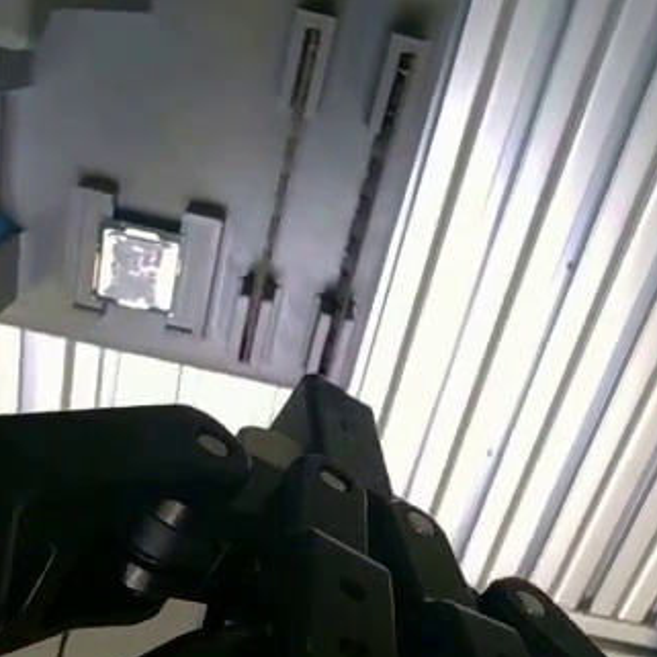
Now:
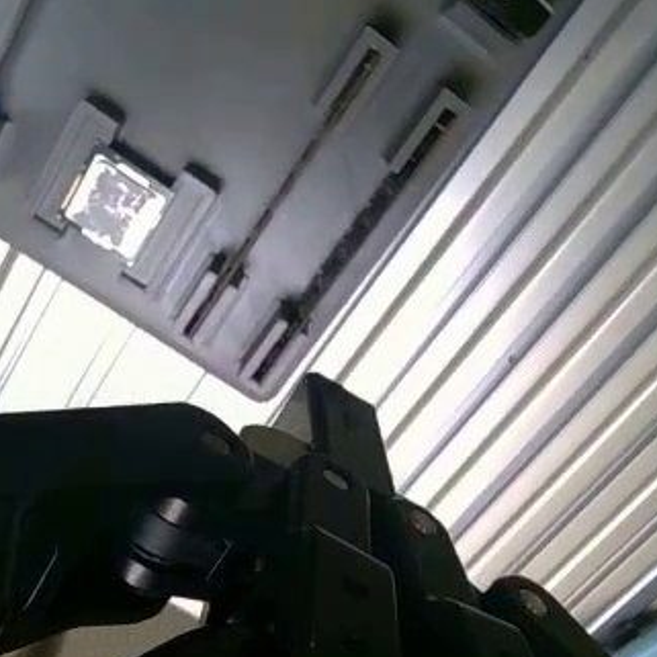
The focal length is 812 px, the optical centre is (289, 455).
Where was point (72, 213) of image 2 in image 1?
[104, 290]
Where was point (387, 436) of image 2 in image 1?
[472, 389]
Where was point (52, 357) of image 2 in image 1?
hidden
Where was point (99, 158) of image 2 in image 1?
[108, 232]
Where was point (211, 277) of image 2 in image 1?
[244, 299]
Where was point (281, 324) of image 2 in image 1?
[325, 318]
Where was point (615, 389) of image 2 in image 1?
out of view
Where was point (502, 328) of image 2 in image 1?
[548, 238]
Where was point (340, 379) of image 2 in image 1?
[407, 347]
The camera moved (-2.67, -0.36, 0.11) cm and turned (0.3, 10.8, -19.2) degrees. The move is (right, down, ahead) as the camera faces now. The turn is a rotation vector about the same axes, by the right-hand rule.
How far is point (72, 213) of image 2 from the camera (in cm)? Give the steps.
In image 1: (104, 290)
Lens distortion: small
With the camera's turn undone = (104, 290) rotated by (-0.3, -10.8, 19.2) degrees = (7, 204)
Disparity in x = 7 - 72 = -65 px
Pixels from centre = 7 - 289 = -282 px
Depth = (focal length × move right - pixels from centre × move ahead) / disparity = (812 × (-2.67) - (-282) × 0.11) / (-65) = (-2168.04 - (-31.02)) / (-65) = -2137.02 / (-65) = 32.9 cm
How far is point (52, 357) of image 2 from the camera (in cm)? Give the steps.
In image 1: hidden, so can't triangulate
Depth by eye ≈ 38.7 cm
